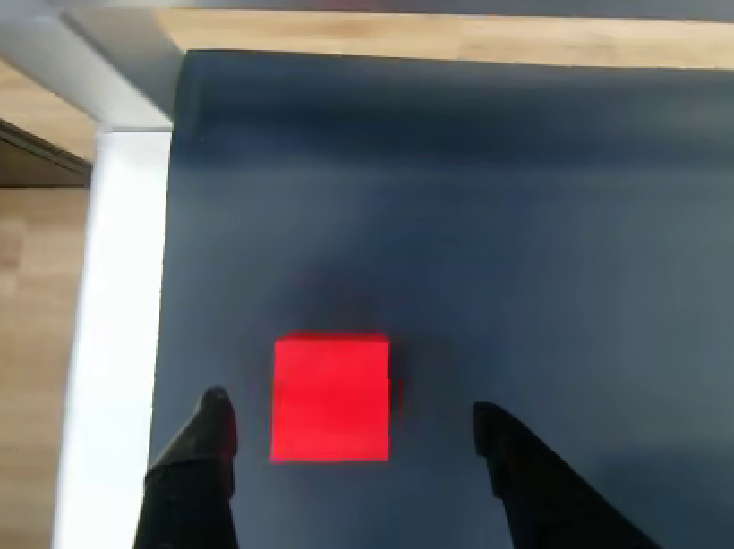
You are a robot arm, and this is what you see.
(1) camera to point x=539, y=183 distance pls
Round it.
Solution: Roughly 7 in
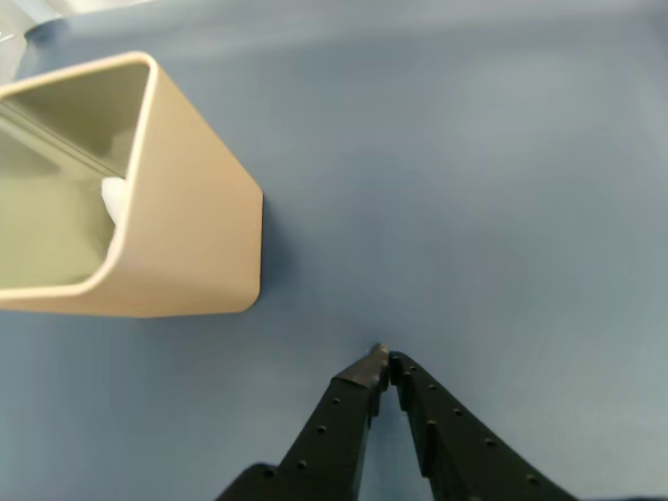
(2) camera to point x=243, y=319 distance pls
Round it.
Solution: Roughly 7 in
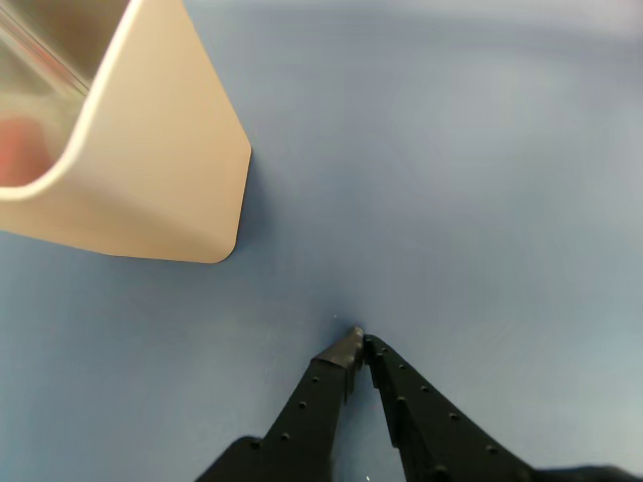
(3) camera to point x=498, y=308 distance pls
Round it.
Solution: Roughly 5 in
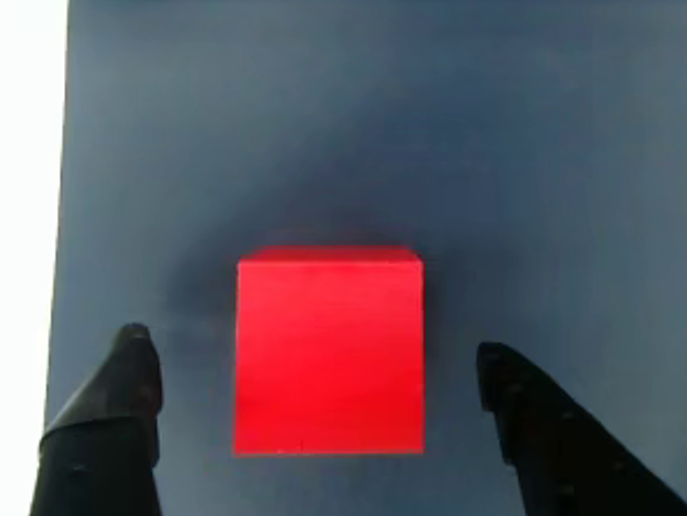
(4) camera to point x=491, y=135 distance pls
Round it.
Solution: Roughly 7 in
